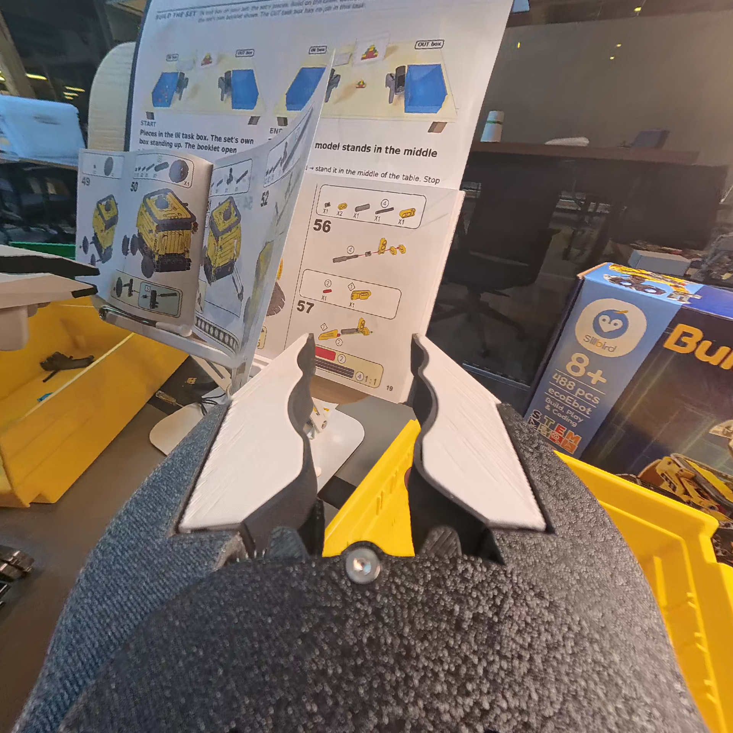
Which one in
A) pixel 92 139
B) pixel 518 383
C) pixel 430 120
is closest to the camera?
pixel 430 120

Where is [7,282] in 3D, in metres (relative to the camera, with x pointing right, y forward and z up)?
(-0.238, 0.204, 0.056)

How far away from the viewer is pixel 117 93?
10.44 inches

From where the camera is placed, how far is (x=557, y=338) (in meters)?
0.270

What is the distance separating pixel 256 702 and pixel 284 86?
285 mm

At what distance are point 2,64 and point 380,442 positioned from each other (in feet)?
19.534

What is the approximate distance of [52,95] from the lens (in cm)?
407.0

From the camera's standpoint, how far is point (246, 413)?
0.291 feet

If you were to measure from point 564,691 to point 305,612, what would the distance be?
0.035m

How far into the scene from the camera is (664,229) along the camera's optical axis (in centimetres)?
159.6

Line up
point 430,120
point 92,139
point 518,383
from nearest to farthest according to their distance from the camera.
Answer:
point 430,120, point 92,139, point 518,383

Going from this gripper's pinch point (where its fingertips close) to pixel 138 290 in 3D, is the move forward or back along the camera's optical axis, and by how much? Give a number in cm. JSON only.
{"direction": "forward", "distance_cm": 9.4}

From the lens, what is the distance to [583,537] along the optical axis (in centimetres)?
6.0

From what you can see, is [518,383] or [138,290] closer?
[138,290]

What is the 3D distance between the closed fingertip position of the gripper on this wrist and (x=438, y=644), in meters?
0.122

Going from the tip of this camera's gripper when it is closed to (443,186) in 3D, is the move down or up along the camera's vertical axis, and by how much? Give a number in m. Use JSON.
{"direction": "up", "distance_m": 0.088}

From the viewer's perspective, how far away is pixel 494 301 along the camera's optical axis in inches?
87.29

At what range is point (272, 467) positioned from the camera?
73 millimetres

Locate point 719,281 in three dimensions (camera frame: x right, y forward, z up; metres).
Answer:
(1.236, 1.078, 0.296)

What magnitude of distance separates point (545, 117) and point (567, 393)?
3.479 metres

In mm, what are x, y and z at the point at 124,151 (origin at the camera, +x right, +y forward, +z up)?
(-208, 264, 185)

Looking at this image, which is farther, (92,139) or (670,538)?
(92,139)

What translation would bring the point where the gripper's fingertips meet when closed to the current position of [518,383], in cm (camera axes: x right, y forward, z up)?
(81.7, 150.4, -10.8)

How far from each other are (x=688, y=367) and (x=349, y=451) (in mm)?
300

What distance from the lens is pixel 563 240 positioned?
2.007 metres

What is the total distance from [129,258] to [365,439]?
294 millimetres

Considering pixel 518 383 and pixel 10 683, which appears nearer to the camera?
pixel 10 683
